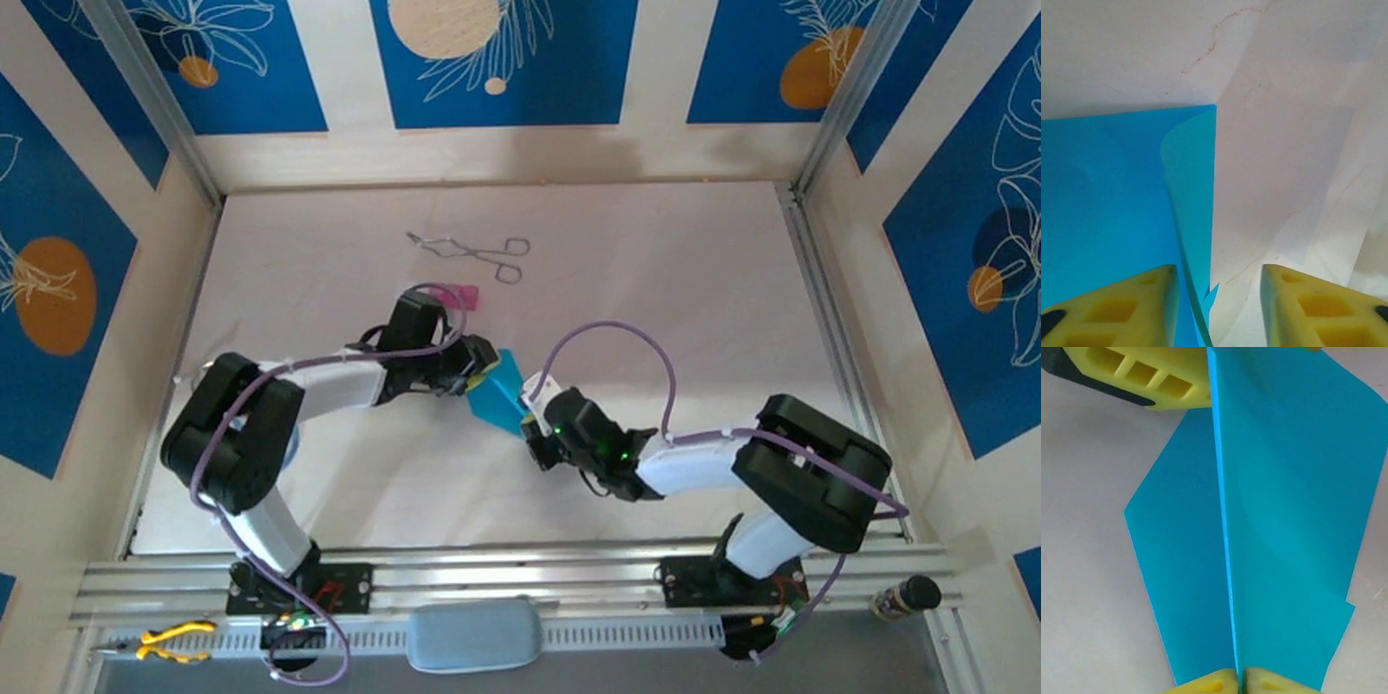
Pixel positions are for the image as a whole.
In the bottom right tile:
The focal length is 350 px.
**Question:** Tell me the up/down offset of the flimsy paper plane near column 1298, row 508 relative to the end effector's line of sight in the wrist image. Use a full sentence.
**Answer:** In the wrist camera image, the vertical offset of the flimsy paper plane near column 1298, row 508 from the gripper's pointing line is 0.027 metres up.

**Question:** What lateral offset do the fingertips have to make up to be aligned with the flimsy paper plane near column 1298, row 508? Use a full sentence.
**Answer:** For the fingers to line up with the flimsy paper plane near column 1298, row 508, the hand should shift 0.022 metres to the right.

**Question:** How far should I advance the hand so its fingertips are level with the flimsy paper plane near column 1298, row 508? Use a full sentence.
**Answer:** Moving straight along its axis, the tool tip reaches the level of the flimsy paper plane near column 1298, row 508 after 0.069 metres.

